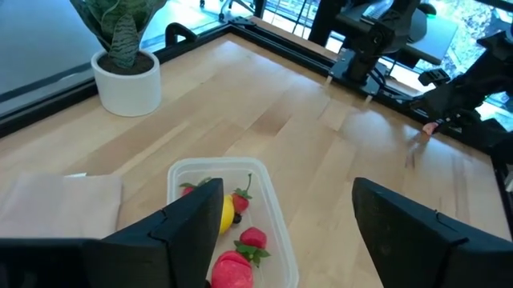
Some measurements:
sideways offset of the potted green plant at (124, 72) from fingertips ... Left 21.6cm
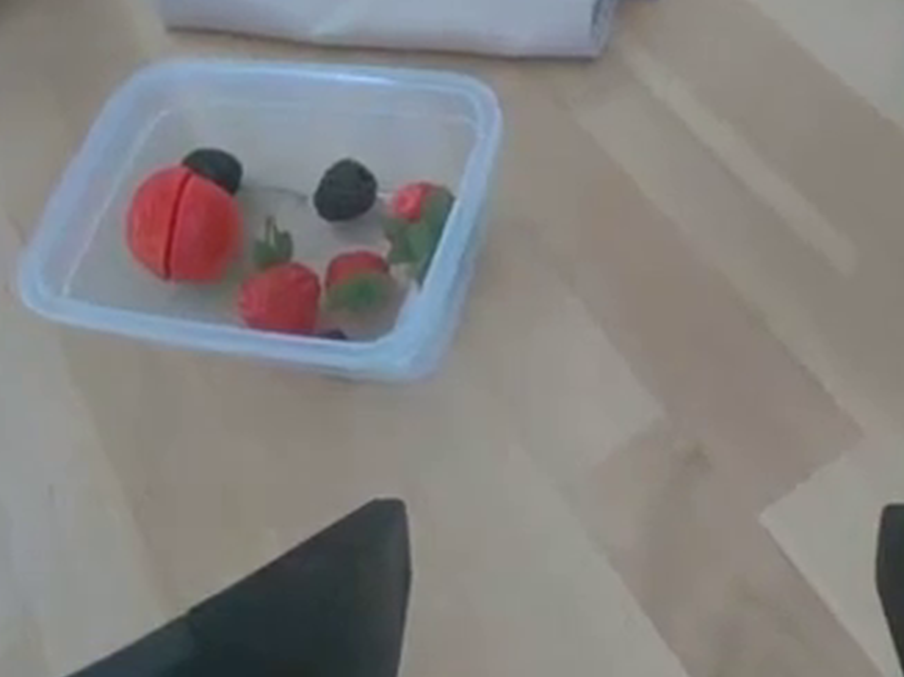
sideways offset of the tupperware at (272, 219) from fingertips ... Left 13.3cm
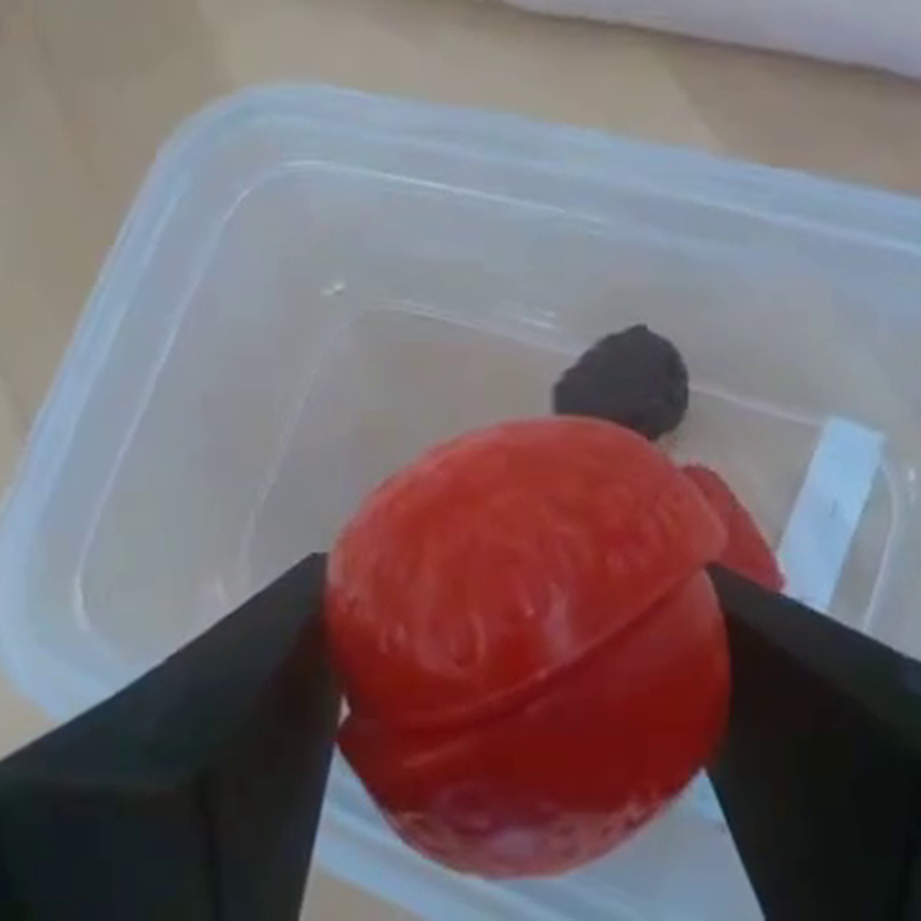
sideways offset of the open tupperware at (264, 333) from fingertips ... Left 5.1cm
